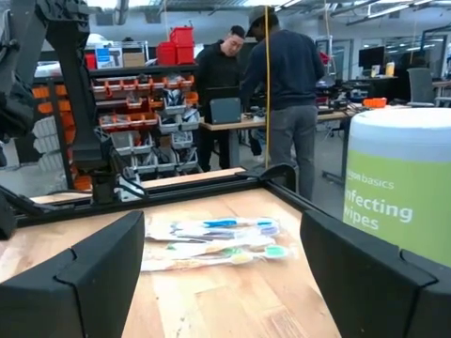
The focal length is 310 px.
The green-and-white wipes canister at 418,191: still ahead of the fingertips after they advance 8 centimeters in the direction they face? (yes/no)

yes

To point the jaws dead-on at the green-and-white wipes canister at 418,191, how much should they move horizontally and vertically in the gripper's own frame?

The in-plane displacement from the gripper axis to the green-and-white wipes canister at 418,191 amounts to 17.1 centimeters to the right and 4.4 centimeters down.

